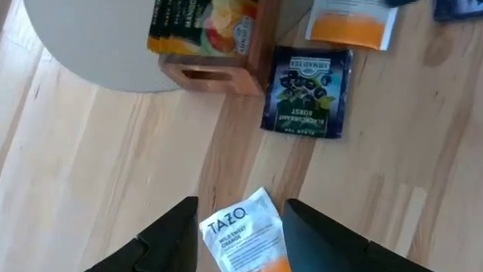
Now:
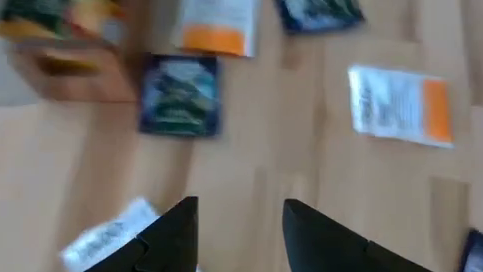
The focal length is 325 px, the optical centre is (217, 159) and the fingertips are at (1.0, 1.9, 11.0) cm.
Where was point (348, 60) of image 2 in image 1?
out of view
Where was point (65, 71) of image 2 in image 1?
[204, 75]
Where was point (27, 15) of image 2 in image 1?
[175, 30]
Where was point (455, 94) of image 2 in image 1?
out of view
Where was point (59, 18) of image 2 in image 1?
[202, 30]
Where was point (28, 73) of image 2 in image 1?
[175, 77]
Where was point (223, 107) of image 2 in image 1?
[348, 106]
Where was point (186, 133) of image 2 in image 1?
[306, 132]
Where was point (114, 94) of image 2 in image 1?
[244, 91]
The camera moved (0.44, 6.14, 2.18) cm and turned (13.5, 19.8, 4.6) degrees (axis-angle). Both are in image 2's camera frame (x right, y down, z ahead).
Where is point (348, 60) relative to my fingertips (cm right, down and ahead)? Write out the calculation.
Match in image 1: out of view, so can't triangulate
Estimated depth ≈ 28.7 cm
Right of the camera = (x - centre x) · depth / focal length = (348 - 217) · 28.7 / 325 = 11.6 cm
Down from the camera = (y - centre y) · depth / focal length = (60 - 159) · 28.7 / 325 = -8.7 cm
From the fingertips = (right, down, depth) - fingertips = (11.6, -8.7, 28.7) - (1.0, 1.9, 11.0) = (10.6, -10.6, 17.7) cm
Is that point where the fingertips would close? no
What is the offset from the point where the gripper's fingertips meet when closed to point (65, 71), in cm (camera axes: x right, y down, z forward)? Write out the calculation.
Match in image 1: (204, 75)
Lens distortion: small
Without the rotation = (204, 75) rotated by (-13.5, -19.8, -4.6) degrees = (83, 157)
Disparity in y = 157 - 71 = 86 px
Pixels from centre = 157 - 159 = -2 px
Depth = (focal length · move down - pixels from centre · move ahead) / disparity = (325 · 6.14 - (-2) · 2.18) / 86 = (1995.5 - (-4.36)) / 86 = 1999.86 / 86 = 23.3 cm
Right of the camera = (x - centre x) · depth / focal length = (65 - 217) · 23.3 / 325 = -10.9 cm
Down from the camera = (y - centre y) · depth / focal length = (71 - 159) · 23.3 / 325 = -6.3 cm
From the fingertips = (right, down, depth) - fingertips = (-10.9, -6.3, 23.3) - (1.0, 1.9, 11.0) = (-11.9, -8.2, 12.3) cm
Is that point where the fingertips would close? no
